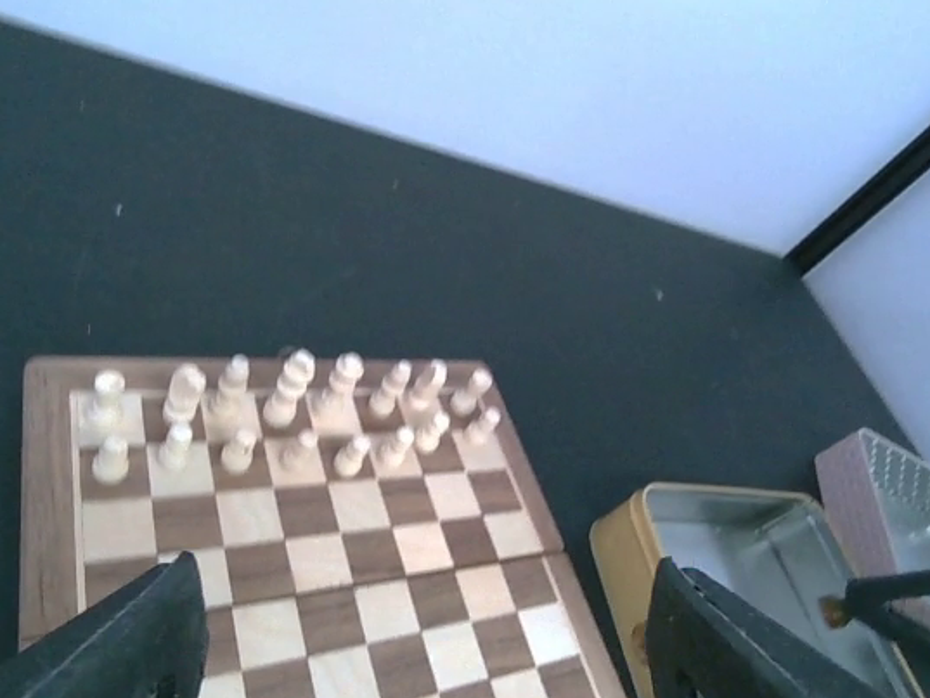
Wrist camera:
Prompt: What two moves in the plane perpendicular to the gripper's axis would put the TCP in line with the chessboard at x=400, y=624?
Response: 0.6 inches to the left; 7.6 inches down

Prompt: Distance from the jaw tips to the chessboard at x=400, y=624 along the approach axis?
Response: 7.2 inches

